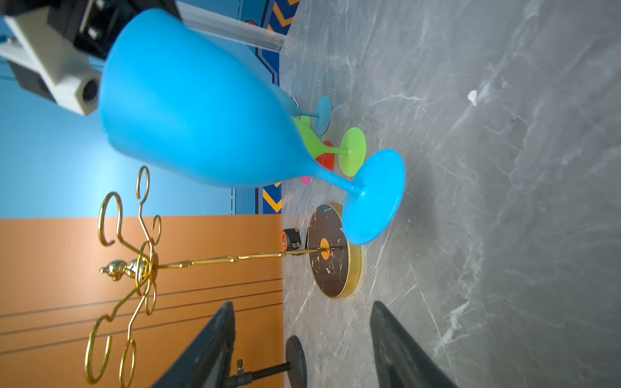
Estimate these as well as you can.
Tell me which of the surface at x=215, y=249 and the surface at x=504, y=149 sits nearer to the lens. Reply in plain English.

The surface at x=504, y=149, I think.

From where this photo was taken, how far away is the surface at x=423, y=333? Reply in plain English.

It's roughly 232 mm from the lens.

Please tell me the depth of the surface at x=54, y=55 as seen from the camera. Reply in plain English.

I'd estimate 161 mm.

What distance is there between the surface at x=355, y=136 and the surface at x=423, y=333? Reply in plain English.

Estimated: 254 mm.

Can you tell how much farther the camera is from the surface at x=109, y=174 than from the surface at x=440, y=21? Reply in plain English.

By about 372 mm.

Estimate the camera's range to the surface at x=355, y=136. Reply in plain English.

Approximately 346 mm.

